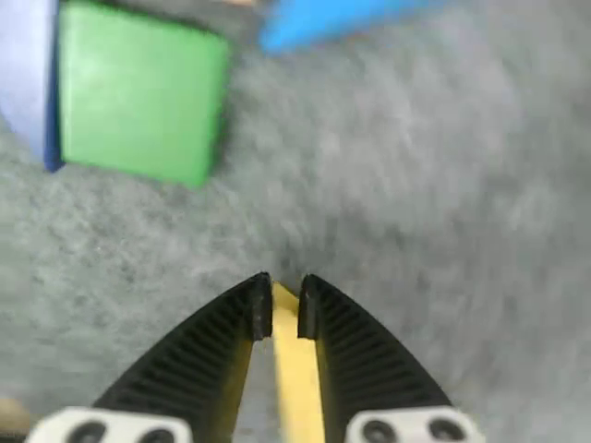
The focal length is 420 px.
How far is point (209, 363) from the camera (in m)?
0.091
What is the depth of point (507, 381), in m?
0.150
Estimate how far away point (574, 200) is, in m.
0.116
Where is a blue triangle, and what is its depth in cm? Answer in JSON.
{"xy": [332, 18], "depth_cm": 8.9}
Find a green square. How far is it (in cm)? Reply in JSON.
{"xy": [139, 92], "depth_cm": 9.7}
